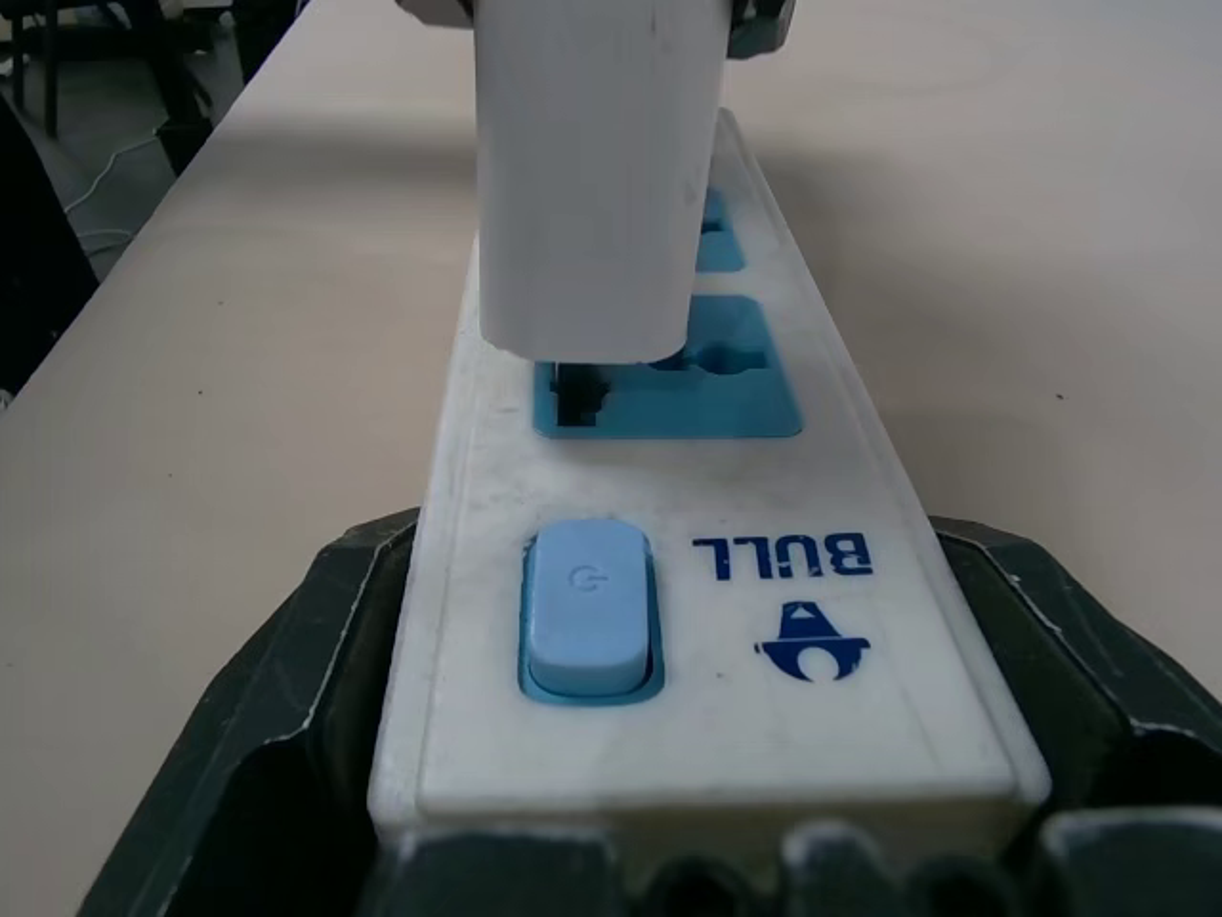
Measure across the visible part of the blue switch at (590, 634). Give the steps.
Real span ≈ 1.7 cm
Opposite edges: (590, 520), (590, 703)
Span in pixels = 703 - 520 = 183 px
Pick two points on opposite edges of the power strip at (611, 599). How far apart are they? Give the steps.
Real span ≈ 5.6 cm
Opposite edges: (383, 709), (899, 463)
Span in pixels = √((899 - 383)² + (709 - 463)²) = 572 px
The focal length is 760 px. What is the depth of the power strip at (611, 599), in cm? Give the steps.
Distance from the camera = focal length × real span / span in pixels = 760 × 5.6 / 572 = 7.4 cm
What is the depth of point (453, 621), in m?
0.066
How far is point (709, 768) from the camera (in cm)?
5.9
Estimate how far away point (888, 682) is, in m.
0.062
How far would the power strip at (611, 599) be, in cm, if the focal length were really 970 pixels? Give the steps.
Distance from the camera = focal length × real span / span in pixels = 970 × 5.6 / 572 = 9.5 cm
